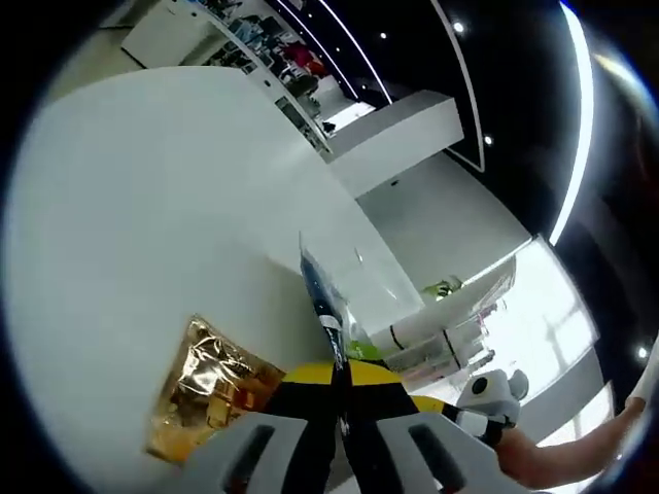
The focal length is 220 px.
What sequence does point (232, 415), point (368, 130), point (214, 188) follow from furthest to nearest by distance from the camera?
point (368, 130) → point (214, 188) → point (232, 415)

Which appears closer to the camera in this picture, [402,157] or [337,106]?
[402,157]

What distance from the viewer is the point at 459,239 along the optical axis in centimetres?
256.8

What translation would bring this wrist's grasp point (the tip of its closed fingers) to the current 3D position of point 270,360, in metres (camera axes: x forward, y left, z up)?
(-0.027, 0.032, 0.000)

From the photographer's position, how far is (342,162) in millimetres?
2415

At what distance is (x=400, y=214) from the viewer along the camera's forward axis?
123.37 inches

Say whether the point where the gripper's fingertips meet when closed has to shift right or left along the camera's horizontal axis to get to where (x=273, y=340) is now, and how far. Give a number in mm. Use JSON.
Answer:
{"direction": "left", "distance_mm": 33}

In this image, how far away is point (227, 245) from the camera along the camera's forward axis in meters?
0.113

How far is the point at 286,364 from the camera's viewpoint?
0.106 metres

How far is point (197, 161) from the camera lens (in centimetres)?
11.7

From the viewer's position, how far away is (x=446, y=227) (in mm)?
2714

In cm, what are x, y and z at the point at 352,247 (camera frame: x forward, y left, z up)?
(40.3, -2.4, 2.4)

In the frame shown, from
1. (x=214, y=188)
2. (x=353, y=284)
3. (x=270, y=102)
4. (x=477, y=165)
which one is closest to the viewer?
(x=214, y=188)

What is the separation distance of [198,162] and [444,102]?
3.010 meters

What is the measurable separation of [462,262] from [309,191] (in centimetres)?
264.1

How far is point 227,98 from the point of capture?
0.220 m

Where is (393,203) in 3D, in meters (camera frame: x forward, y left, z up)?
(3.269, -0.855, 0.903)

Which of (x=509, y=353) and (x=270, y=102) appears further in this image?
(x=509, y=353)

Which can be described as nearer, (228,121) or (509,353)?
(228,121)

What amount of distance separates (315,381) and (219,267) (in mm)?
73

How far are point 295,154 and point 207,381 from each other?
0.423 metres

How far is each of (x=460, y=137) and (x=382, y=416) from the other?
3.400 meters

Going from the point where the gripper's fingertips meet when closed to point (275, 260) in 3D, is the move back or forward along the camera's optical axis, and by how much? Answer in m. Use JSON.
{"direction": "forward", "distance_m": 0.027}

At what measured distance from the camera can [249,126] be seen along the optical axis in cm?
24.8

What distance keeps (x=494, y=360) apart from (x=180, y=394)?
274.2 cm

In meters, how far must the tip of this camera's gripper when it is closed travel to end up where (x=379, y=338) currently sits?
0.108

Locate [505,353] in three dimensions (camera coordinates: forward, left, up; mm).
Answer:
(1769, -1879, -1053)
